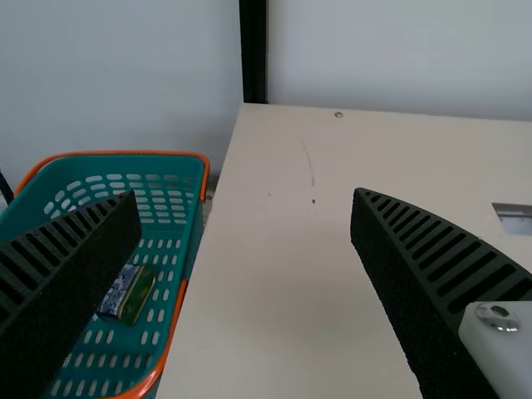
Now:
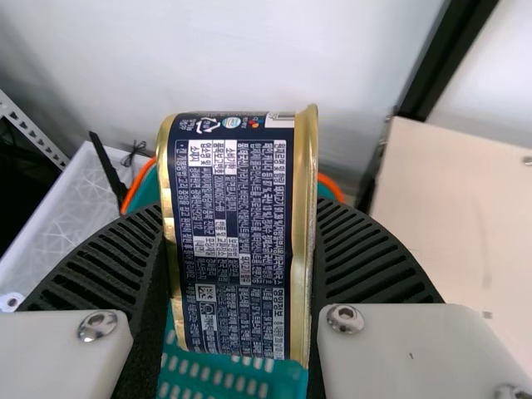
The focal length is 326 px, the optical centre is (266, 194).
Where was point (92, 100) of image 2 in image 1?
[12, 161]
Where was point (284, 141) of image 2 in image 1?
out of view
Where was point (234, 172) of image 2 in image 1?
out of view
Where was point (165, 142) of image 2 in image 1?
moved
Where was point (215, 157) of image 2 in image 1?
out of view
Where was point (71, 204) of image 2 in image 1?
out of view
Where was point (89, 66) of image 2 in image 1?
[5, 126]
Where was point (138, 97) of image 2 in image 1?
[54, 148]
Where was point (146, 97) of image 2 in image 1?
[61, 146]
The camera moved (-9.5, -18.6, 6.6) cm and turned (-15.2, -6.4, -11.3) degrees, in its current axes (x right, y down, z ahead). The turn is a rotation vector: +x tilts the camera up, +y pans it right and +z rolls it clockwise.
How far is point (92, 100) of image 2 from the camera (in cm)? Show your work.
Same point in image 1: (12, 161)
Lens distortion: small
Without the rotation = (12, 161) rotated by (15.2, 6.4, 11.3) degrees = (68, 28)
Parallax in y = 28 - 100 = -72 px
Pixels from centre = 28 - 194 = -166 px
Depth = (focal length * move down - pixels from centre * move ahead) / parallax = (326 * (-18.6) - (-166) * 6.6) / (-72) = (-6063.6 - (-1095.6)) / (-72) = -4968 / (-72) = 69.0 cm
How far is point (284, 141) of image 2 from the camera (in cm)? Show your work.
Same point in image 1: out of view, so can't triangulate
Depth: about 9.2 cm
